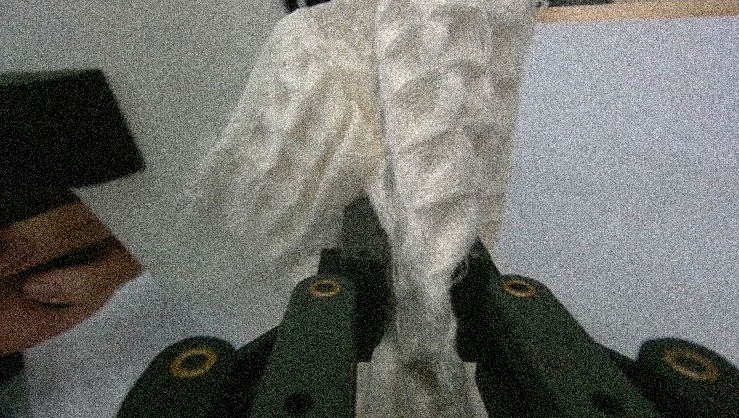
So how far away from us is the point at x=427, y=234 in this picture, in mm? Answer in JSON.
{"value_mm": 76}
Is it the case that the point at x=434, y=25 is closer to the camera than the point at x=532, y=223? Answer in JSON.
{"value": true}
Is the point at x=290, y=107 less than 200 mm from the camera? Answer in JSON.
{"value": true}
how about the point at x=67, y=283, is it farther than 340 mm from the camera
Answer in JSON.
{"value": false}
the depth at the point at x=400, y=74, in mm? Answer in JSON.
{"value_mm": 80}
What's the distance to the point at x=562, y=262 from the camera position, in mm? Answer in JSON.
{"value_mm": 178}
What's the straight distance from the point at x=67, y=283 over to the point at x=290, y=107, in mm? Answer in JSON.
{"value_mm": 125}
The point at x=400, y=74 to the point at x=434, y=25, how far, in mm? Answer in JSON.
{"value_mm": 12}
